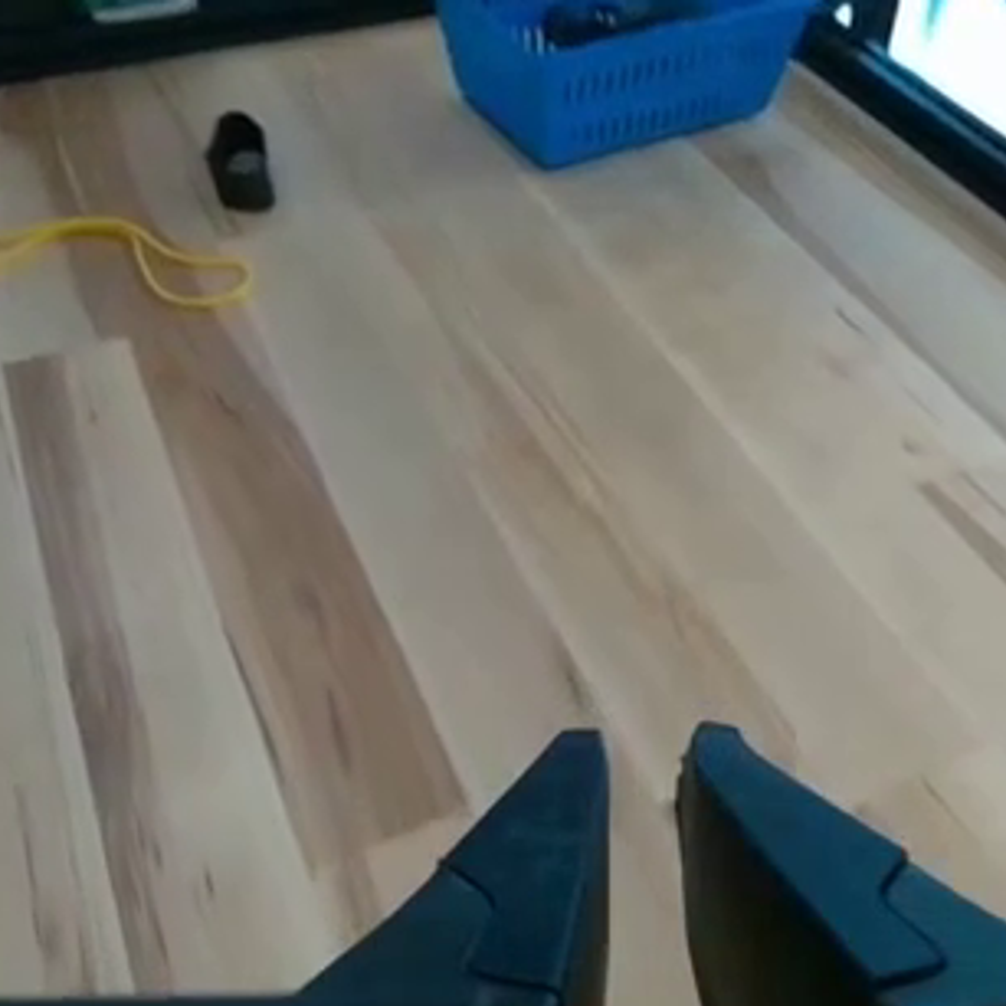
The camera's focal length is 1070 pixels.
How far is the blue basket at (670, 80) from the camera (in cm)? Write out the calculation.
Physical size: about 14.5 cm
Opposite edges: (460, 83), (774, 83)
Size in pixels = 774 - 460 = 314 px
Distance from the camera = focal length * physical size / size in pixels = 1070 * 14.5 / 314 = 49.4 cm
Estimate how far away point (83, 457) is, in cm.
34.9
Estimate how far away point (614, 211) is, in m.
0.454
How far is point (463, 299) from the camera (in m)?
0.411
